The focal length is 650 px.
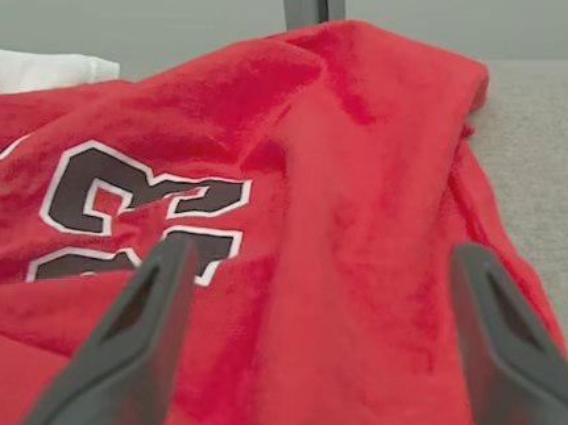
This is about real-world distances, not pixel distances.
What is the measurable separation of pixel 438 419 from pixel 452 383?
1.3 centimetres

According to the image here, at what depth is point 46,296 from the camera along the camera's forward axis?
0.208 m

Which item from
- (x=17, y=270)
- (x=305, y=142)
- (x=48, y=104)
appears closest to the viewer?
(x=17, y=270)

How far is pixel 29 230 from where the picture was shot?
9.21 inches

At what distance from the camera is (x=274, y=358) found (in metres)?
0.174

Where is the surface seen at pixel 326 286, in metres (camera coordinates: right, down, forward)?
(0.013, 0.022, 0.196)

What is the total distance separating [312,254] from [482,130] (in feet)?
0.451

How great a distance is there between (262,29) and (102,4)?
7.10 inches

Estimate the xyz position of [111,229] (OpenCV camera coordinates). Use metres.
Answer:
(-0.062, 0.006, 0.240)

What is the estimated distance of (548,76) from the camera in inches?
14.10

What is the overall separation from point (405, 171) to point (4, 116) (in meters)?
0.175

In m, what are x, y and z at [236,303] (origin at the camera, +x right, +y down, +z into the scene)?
(-0.014, 0.028, 0.199)

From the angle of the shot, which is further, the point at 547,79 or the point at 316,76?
the point at 547,79

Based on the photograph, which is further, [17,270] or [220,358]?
[17,270]

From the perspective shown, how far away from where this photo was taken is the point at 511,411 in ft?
0.258

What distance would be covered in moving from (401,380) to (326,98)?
0.160 m

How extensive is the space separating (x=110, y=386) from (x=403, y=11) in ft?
2.117

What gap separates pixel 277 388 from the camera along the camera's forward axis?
16.7 cm

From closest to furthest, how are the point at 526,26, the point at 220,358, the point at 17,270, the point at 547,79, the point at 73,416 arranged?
the point at 73,416, the point at 220,358, the point at 17,270, the point at 547,79, the point at 526,26

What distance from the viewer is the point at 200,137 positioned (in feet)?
0.895

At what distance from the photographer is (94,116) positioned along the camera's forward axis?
259 millimetres

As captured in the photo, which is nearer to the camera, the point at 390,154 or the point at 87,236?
the point at 87,236

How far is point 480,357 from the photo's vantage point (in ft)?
0.279
